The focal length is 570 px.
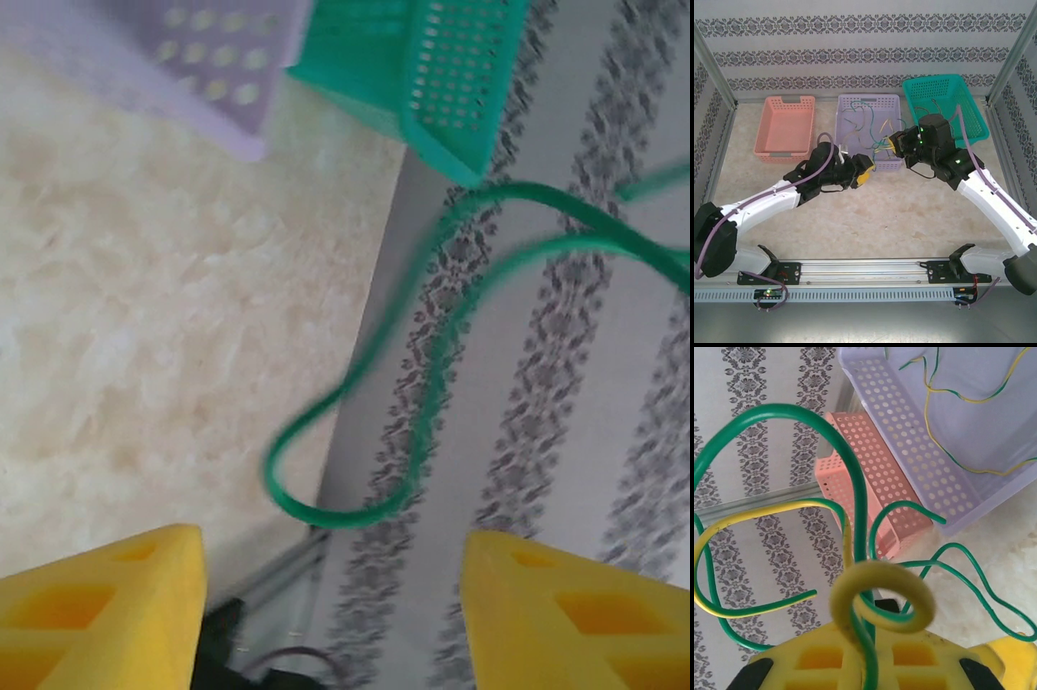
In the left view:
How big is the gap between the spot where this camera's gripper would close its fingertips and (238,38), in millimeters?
220

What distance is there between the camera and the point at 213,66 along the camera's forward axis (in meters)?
0.238

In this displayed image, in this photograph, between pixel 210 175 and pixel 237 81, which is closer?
pixel 237 81

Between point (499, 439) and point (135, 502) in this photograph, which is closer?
point (135, 502)

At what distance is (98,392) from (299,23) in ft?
0.662

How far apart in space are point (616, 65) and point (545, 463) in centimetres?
44.7

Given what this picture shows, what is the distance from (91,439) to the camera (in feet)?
0.973

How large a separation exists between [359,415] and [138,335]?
0.435m

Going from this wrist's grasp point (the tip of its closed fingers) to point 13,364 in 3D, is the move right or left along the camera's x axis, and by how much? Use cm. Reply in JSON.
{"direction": "left", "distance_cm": 14.3}

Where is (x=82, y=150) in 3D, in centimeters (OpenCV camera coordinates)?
(-11.7, -8.7, 24.7)

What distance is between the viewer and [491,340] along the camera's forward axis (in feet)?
2.178

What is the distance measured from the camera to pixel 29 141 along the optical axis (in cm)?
22.3

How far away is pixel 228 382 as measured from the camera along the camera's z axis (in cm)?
41.0

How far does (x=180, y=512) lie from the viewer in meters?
0.395

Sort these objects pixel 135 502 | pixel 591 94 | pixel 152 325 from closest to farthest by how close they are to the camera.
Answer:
pixel 152 325 < pixel 135 502 < pixel 591 94

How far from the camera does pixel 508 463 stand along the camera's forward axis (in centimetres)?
65.2

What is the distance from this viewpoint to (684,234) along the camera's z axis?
598mm

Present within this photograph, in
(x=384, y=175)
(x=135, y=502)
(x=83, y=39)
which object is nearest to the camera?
(x=83, y=39)

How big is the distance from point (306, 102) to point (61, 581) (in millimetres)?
397

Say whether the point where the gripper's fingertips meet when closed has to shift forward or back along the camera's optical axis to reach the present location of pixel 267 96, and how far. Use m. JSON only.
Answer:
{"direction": "forward", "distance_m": 0.136}

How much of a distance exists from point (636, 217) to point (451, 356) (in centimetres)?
24.9

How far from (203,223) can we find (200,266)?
0.086 ft

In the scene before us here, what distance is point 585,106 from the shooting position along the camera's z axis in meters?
0.637

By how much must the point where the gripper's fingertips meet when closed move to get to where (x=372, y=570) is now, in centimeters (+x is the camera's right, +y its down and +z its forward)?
(3.5, 24.6, 61.1)

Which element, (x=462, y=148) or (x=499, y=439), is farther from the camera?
(x=499, y=439)

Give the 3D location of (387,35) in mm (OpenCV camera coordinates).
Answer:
(22, -164, 299)

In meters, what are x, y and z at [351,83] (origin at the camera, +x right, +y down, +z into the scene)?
(0.004, -0.151, 0.328)
